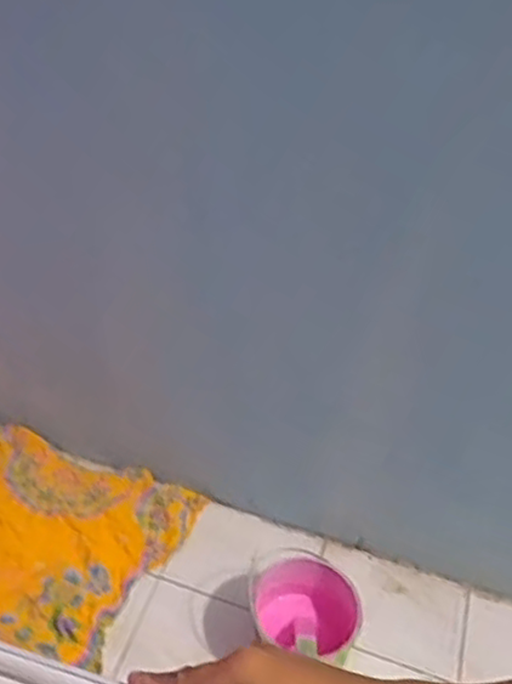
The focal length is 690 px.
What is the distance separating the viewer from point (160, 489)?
4.879 feet

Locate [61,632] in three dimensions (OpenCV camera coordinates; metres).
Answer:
(-0.356, 0.529, 1.260)

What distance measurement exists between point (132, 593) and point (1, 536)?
306 millimetres

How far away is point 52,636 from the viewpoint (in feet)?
4.12

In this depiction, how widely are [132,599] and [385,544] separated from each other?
1.646ft

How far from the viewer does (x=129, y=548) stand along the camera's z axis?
139.4 cm

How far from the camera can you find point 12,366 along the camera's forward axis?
4.602 feet

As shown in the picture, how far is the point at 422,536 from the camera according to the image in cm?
130.8

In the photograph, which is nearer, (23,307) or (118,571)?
(23,307)

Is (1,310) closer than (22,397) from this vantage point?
Yes

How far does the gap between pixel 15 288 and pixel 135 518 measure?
1.794ft

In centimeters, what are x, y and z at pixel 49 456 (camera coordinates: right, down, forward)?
(-46.6, 25.6, 154.0)

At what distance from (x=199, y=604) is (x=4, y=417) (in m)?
0.61

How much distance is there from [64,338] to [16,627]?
53.8cm

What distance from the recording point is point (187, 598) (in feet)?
4.39

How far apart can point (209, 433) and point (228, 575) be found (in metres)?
0.30

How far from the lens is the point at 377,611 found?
1.30 m

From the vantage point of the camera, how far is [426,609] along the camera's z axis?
1343 mm

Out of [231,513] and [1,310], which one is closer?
[1,310]

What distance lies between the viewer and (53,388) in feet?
4.59

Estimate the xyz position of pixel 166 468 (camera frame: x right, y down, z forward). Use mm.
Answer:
(-189, 265, 1454)
